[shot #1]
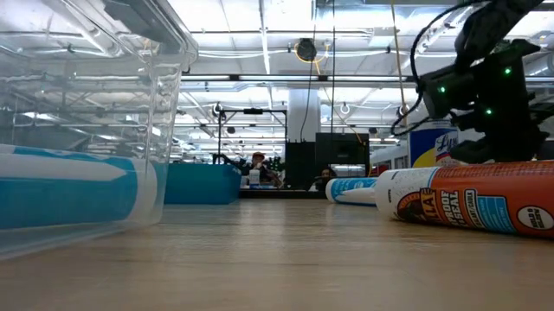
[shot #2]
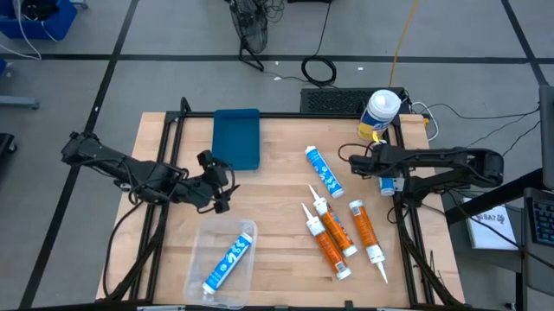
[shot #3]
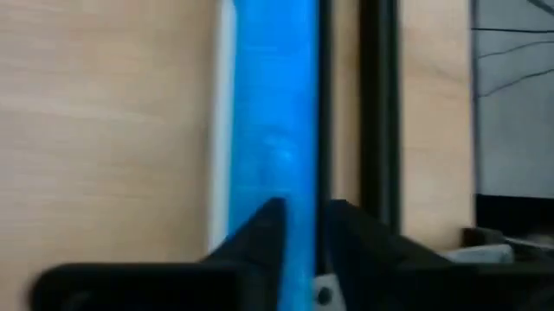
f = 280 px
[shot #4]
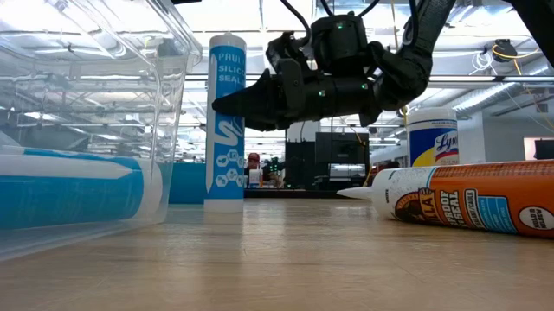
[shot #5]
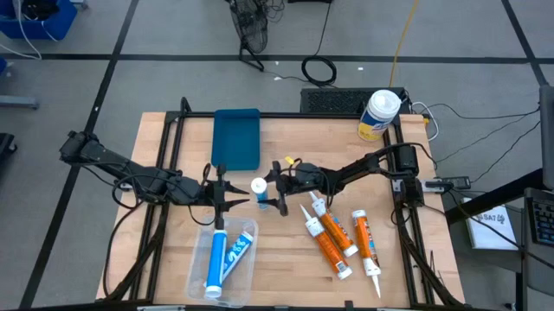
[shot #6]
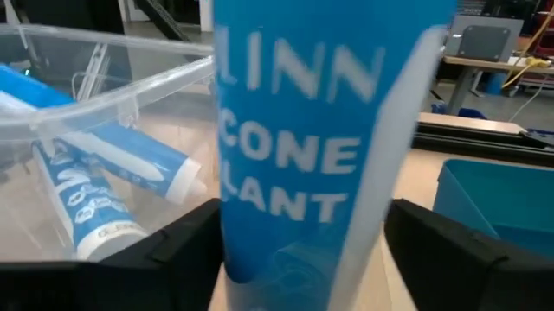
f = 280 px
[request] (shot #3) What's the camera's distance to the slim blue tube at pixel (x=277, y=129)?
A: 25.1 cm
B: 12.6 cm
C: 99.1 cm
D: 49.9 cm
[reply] B
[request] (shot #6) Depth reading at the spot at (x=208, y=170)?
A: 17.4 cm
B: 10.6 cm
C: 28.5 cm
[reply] C
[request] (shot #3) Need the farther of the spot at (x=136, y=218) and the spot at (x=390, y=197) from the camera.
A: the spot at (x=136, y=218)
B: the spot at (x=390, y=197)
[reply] B
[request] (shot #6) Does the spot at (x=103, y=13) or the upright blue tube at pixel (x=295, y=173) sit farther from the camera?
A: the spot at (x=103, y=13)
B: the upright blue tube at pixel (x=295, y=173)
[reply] A
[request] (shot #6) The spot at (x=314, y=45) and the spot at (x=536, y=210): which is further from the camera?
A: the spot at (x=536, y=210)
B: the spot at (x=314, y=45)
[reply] A
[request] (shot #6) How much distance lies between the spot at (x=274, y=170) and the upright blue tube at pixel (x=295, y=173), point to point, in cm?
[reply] 0.5 cm.
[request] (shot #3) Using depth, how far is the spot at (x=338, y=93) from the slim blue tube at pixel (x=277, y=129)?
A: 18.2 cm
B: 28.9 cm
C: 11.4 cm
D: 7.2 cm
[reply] D
